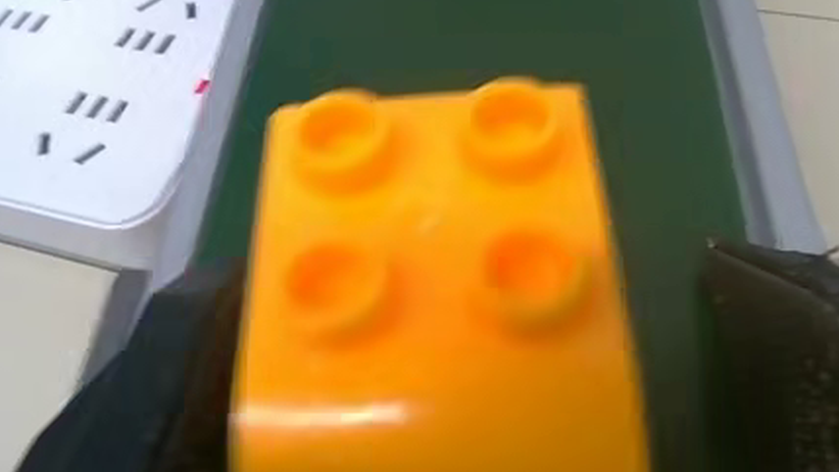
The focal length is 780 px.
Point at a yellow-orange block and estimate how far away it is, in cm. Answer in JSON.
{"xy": [436, 390], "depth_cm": 6.7}
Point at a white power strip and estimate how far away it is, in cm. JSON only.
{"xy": [6, 96], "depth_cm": 20.7}
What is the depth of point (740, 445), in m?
0.09
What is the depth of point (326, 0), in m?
0.15
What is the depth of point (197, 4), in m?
0.23
